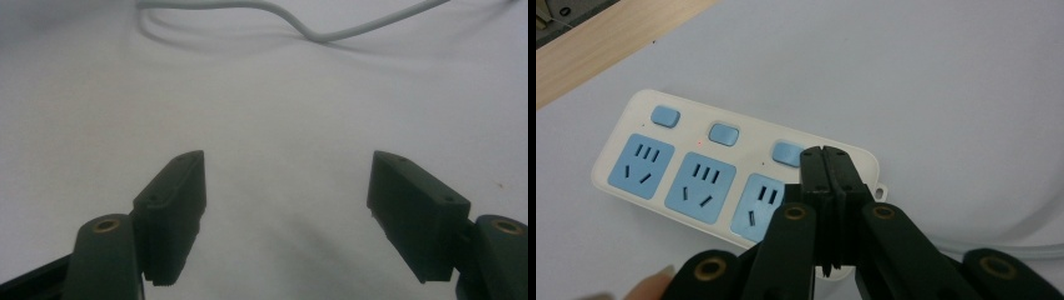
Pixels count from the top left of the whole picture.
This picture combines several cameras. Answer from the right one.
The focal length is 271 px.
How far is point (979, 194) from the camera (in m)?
0.16
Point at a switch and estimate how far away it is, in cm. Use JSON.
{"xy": [785, 153], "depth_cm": 15.2}
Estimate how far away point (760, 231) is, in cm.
14.1
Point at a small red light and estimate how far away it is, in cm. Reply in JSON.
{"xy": [699, 142], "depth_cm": 16.2}
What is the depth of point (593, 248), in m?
0.18
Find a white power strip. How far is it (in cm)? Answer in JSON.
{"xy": [724, 182], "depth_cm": 15.2}
